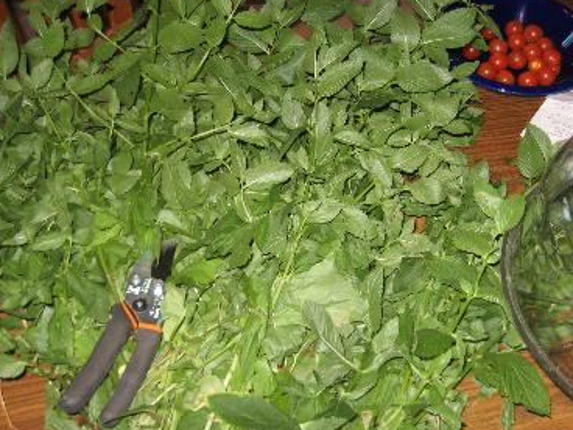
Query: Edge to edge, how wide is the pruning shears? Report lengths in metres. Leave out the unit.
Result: 0.051
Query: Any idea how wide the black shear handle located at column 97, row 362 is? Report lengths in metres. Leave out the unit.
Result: 0.022
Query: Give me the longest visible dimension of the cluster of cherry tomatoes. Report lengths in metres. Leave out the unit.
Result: 0.143
